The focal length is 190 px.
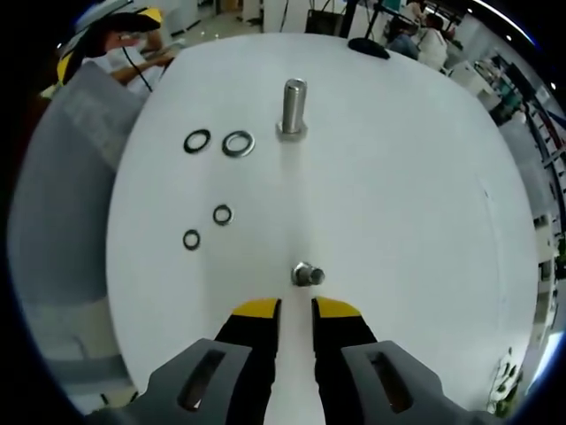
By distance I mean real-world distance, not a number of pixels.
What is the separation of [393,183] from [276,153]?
12.9 centimetres

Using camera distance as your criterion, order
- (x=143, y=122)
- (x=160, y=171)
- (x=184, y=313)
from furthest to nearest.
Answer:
(x=143, y=122) > (x=160, y=171) > (x=184, y=313)

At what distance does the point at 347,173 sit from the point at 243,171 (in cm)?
10.1

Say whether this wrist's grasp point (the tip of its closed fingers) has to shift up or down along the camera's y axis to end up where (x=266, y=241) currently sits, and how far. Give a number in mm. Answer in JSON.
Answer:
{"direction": "up", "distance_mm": 41}

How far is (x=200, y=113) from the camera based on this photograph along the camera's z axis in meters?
0.20

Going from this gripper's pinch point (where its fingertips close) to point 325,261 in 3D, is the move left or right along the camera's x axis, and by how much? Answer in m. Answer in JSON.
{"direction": "right", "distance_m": 0.026}

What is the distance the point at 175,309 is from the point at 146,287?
0.04 m

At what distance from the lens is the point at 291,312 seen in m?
0.14

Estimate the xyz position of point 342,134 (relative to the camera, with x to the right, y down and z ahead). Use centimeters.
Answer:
(6.1, -9.3, 19.4)

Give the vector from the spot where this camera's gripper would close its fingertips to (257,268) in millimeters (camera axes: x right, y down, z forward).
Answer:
(-30, -19, 22)

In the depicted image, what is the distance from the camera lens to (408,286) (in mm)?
148

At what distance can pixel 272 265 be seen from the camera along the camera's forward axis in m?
0.15

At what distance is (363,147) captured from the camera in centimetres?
19.0

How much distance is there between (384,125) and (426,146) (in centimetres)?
7.5

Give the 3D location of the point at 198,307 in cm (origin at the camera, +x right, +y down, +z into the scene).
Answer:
(-7.7, 7.8, 13.3)

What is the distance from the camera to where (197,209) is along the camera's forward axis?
15.8cm

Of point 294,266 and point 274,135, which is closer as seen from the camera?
point 294,266

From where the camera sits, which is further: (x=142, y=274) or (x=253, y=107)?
(x=253, y=107)

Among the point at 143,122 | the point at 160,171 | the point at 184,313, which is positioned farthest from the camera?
the point at 143,122

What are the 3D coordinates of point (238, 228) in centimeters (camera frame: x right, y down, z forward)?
(-4.3, 1.1, 15.6)

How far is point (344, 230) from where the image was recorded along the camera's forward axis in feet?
0.53

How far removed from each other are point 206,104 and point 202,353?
0.860 ft

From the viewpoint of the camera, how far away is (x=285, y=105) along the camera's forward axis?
0.15 metres

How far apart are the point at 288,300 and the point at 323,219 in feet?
0.25

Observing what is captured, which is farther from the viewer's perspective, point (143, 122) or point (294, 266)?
point (143, 122)

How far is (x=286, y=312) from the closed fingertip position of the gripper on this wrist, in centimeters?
2.1

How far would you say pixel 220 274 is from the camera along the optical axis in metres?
0.14
